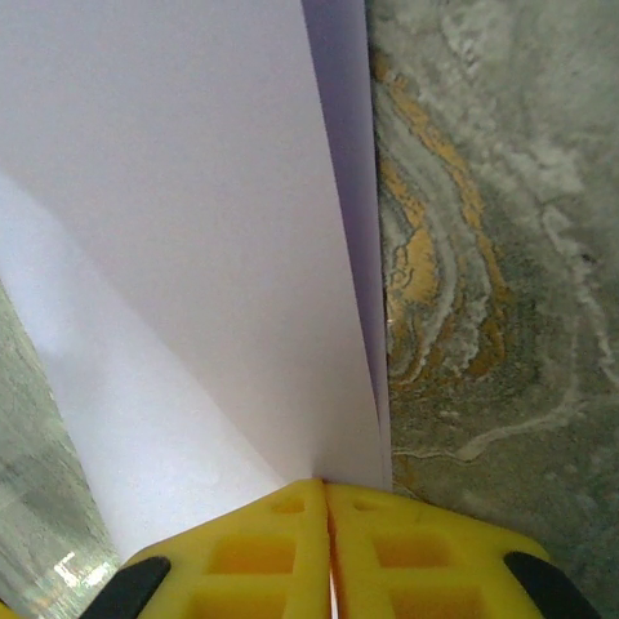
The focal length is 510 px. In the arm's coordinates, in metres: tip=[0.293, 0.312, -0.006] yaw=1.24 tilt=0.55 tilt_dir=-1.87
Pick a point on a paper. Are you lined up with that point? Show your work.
Paper: pixel (134, 147)
Going straight down, the gripper lands at: (341, 500)
Gap right in the picture ≈ -0.034 m
Gap up in the picture ≈ 0.061 m
Picture right, in the arm's axes = (cos(yaw), sin(yaw)) = (cos(1.24), sin(1.24)) = (0.325, 0.946)
Picture up, in the arm's axes = (-sin(yaw), cos(yaw)) = (-0.946, 0.325)
Move = gap right × picture right + gap up × picture up = -0.034 × (0.325, 0.946) + 0.061 × (-0.946, 0.325) = (-0.069, -0.012) m
Target = tip + move = (0.293, 0.312) + (-0.069, -0.012) = (0.224, 0.300) m
Length of the move = √((-0.069)² + (-0.012)²) = 0.070 m
Lined up (within 0.02 m)? 0.070 ≥ 0.02, so no
